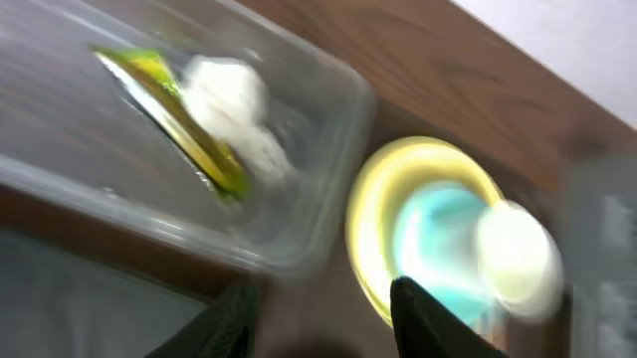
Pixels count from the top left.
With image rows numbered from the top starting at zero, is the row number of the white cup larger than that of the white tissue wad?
yes
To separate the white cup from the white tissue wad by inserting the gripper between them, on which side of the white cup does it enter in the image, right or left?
left
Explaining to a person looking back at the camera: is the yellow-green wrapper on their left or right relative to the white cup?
right
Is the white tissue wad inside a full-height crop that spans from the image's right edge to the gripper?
no
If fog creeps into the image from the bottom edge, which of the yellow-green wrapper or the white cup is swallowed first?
the white cup
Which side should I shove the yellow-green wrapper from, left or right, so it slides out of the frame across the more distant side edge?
left
